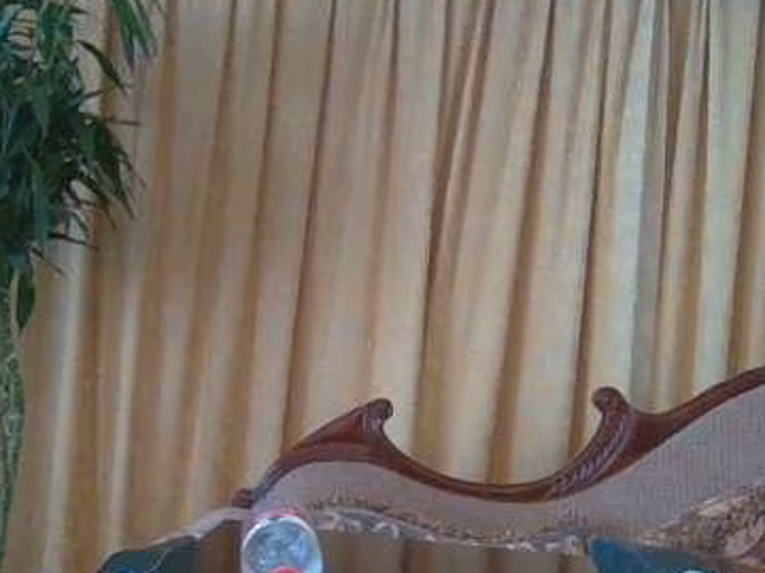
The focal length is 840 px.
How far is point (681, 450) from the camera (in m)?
2.000
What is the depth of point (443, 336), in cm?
261.6
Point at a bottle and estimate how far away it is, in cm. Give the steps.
Location: (283, 563)
Opposite edges: (241, 567), (324, 567)
Size in the image = 324 - 241 = 83 px
True size ≈ 6.1 cm
Depth = focal length × true size / size in the image = 840 × 6.1 / 83 = 61.7 cm
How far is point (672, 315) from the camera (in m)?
2.561
